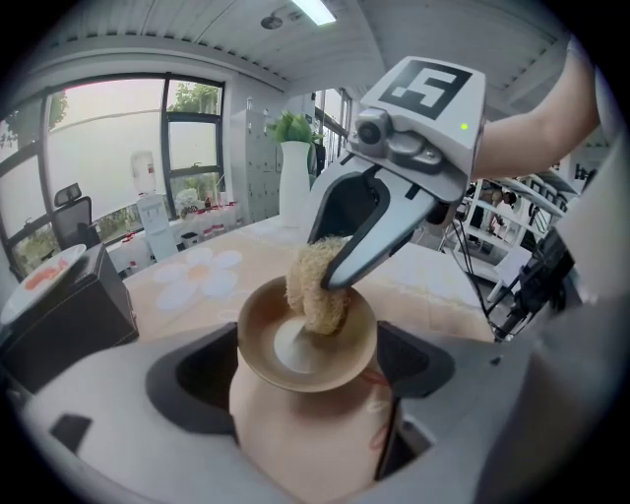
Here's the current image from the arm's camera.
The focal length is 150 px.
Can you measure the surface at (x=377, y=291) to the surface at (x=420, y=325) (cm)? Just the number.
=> 8
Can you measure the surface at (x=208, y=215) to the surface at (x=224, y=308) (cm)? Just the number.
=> 222
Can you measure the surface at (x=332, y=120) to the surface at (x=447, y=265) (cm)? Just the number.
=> 629
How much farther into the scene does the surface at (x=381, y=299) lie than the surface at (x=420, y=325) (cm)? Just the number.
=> 4
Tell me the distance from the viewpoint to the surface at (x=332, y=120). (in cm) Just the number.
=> 433
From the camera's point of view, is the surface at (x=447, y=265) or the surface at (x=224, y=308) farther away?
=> surface at (x=447, y=265)
